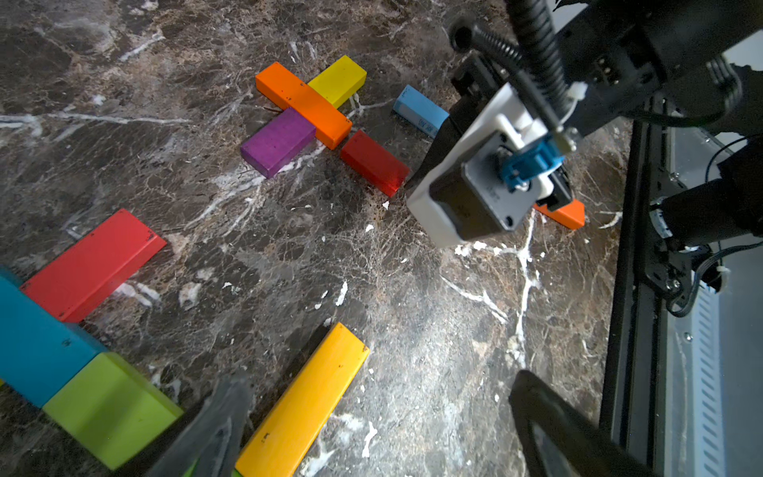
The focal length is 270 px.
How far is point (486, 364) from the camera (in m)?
0.222
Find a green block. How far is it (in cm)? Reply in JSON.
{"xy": [110, 406], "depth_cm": 13.9}
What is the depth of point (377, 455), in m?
0.179
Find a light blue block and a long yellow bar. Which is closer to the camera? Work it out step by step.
Light blue block: at (420, 110), depth ≈ 28.1 cm
Long yellow bar: at (301, 400), depth ≈ 16.3 cm
Comparison: 16.3 < 28.1
Closer to the camera: long yellow bar
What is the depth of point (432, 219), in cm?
12.1
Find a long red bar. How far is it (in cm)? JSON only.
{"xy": [92, 265], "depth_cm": 15.7}
